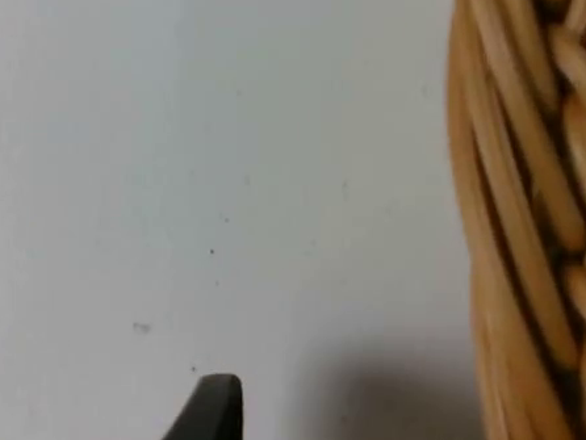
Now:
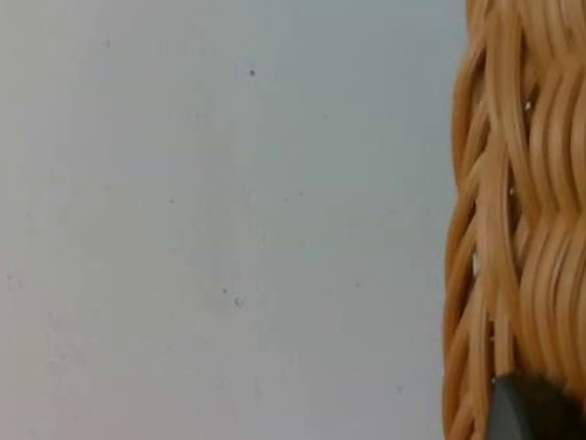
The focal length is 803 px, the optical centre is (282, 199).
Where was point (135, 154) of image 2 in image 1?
[380, 116]
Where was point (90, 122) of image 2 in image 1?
[293, 68]
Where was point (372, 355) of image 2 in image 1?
out of view
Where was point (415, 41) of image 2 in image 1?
out of view
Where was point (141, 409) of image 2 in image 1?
out of view
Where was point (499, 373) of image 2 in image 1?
on the gripper
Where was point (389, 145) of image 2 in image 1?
out of view
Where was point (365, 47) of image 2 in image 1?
out of view
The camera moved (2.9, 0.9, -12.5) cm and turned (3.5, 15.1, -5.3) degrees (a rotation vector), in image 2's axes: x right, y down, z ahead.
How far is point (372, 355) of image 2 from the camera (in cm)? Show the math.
Match in image 1: out of view, so can't triangulate
Depth by eye: about 30.2 cm
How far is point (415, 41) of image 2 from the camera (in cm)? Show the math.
Match in image 1: out of view, so can't triangulate
Depth by eye: about 31.3 cm
